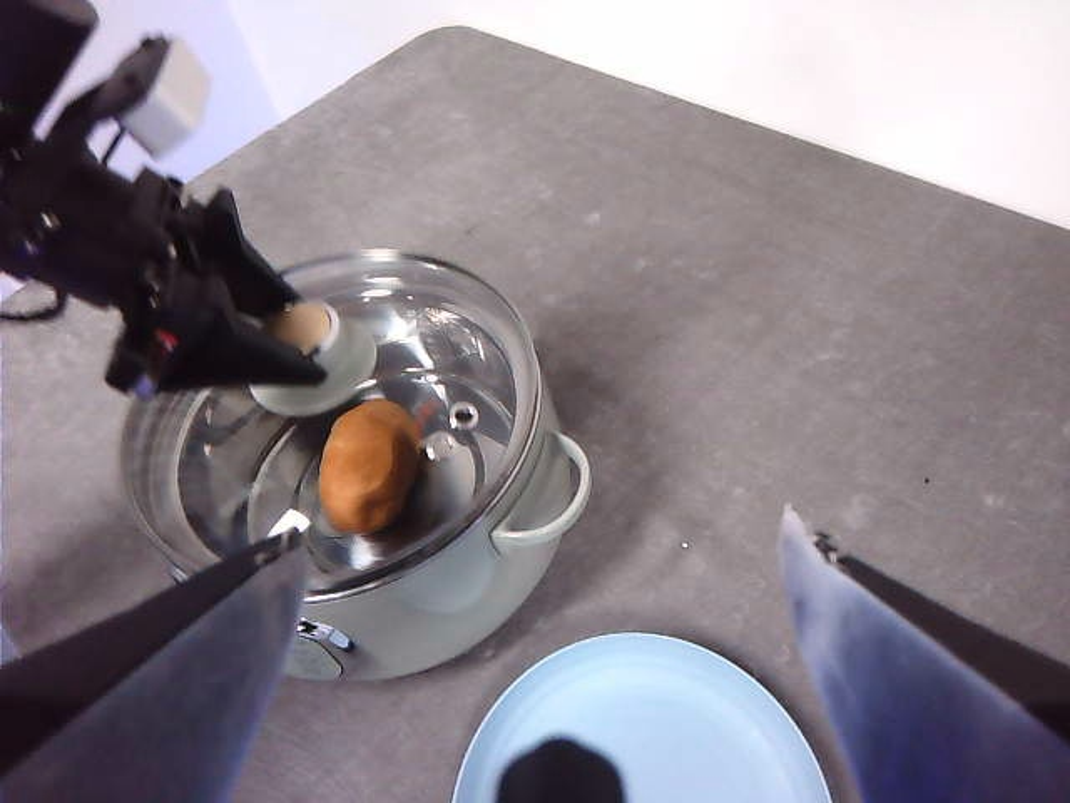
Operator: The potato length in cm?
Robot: 8.7
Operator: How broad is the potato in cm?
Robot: 6.1
